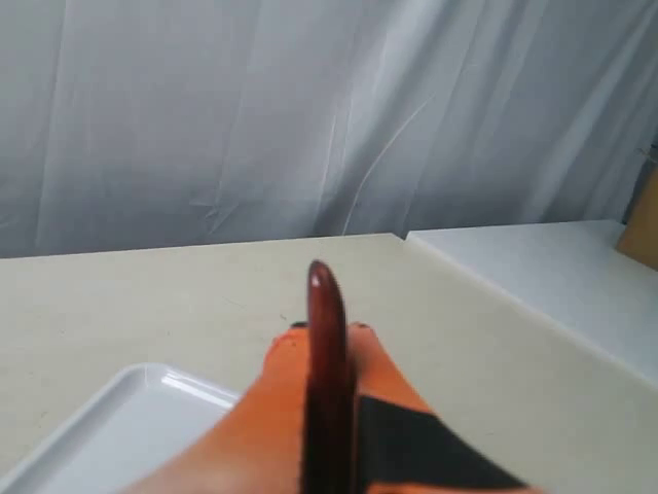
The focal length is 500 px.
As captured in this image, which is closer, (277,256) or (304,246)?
(277,256)

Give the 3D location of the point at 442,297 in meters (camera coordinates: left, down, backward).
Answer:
(-0.172, 0.110, -0.758)

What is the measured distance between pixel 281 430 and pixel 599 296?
1049 millimetres

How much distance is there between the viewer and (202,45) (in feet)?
2.176

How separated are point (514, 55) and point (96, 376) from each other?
1058 millimetres

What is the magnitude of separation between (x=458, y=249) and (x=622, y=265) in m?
0.597

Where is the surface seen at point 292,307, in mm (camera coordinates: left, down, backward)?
(41, 97, -593)

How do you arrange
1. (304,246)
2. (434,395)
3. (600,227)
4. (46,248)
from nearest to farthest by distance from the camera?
(434,395)
(46,248)
(304,246)
(600,227)

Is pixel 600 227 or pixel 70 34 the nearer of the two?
pixel 70 34

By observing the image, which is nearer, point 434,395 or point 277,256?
point 434,395

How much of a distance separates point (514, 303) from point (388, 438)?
31.77 inches

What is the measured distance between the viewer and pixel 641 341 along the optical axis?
82.2cm

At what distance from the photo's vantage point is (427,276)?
825 mm

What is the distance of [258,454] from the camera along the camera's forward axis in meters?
0.067

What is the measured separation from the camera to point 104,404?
0.364 metres

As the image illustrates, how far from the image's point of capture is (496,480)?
6.2 centimetres

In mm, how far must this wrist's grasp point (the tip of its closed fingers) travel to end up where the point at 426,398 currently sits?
424

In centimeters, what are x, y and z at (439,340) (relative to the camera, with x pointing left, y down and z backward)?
(-14.0, 14.5, -63.3)

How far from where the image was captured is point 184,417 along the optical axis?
1.261 feet

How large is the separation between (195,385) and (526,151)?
3.890 ft

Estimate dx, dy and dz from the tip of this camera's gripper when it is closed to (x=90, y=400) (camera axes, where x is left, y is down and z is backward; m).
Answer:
(0.168, 0.092, -0.240)

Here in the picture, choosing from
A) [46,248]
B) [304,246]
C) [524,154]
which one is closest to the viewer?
[46,248]

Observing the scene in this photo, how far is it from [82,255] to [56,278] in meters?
0.057

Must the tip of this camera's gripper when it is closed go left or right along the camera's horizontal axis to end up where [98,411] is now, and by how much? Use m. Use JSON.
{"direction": "left", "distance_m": 0.162}

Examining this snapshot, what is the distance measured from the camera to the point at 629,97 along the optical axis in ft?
5.353

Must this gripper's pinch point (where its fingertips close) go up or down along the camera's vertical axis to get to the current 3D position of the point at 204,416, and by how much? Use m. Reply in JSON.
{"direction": "down", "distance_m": 0.116}

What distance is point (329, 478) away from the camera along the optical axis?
0.083 metres
